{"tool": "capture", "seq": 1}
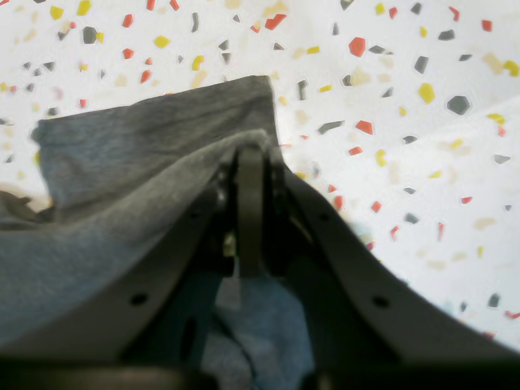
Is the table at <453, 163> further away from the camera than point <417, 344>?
Yes.
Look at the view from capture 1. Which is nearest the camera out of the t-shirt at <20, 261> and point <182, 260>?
Point <182, 260>.
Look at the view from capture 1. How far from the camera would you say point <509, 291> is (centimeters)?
21 centimetres.
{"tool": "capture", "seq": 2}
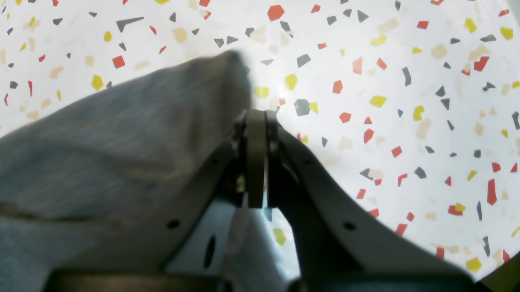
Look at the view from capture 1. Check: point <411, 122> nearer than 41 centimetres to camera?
Yes.
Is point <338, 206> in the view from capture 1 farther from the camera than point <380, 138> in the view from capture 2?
Yes.
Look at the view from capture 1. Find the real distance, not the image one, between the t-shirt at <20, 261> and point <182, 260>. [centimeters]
20 centimetres.
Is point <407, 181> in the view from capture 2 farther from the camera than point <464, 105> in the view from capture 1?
No.
